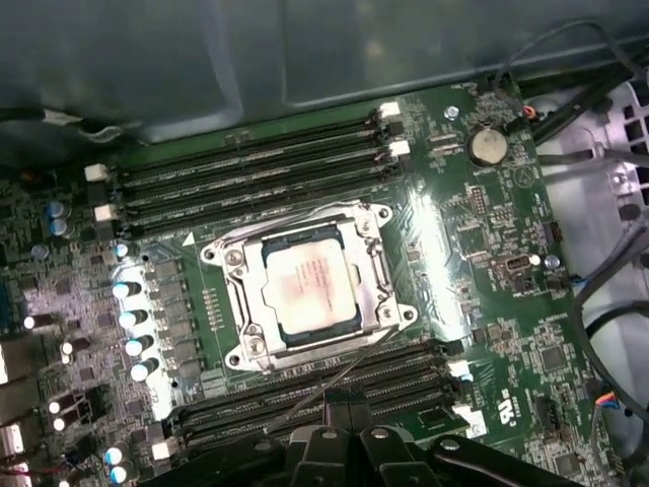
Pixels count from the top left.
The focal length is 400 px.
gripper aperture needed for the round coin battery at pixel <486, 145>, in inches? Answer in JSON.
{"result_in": 0.9}

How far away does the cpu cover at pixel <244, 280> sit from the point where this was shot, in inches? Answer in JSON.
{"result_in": 8.1}

